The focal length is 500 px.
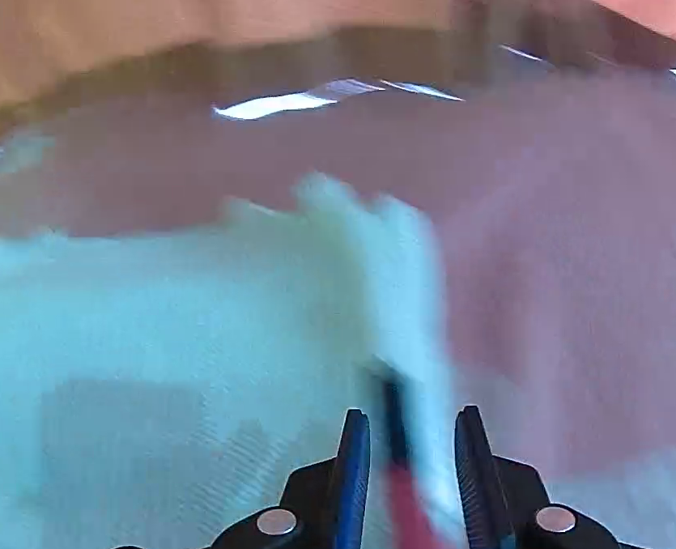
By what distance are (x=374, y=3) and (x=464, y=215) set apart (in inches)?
10.05

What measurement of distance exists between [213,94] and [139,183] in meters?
0.17

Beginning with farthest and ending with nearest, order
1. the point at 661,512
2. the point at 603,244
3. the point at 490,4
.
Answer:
the point at 490,4
the point at 603,244
the point at 661,512

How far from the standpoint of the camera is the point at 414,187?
1.232 ft

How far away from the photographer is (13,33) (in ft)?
1.59

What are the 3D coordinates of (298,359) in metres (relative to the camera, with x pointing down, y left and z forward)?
(0.045, 0.021, 0.260)

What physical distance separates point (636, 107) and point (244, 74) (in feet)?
1.34

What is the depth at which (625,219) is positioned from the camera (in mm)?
319

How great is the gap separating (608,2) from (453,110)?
225 mm

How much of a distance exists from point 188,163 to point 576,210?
13.69 inches

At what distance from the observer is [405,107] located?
46.5 cm

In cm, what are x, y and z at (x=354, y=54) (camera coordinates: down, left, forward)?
(-23.3, -1.2, 49.5)

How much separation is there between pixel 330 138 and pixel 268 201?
0.10 metres

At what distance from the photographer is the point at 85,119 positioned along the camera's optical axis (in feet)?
1.95

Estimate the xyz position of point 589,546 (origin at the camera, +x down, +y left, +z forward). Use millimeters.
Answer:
(42, -38, 61)

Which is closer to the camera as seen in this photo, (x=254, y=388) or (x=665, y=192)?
(x=254, y=388)

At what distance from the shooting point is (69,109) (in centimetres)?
59.5

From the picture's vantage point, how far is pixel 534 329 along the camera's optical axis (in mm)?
273

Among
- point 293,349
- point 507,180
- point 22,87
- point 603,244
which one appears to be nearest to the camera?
point 293,349

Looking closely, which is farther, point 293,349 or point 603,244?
point 603,244

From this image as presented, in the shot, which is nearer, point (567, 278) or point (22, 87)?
point (567, 278)

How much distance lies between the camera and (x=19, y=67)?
0.52 m

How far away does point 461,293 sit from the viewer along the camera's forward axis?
30.1cm
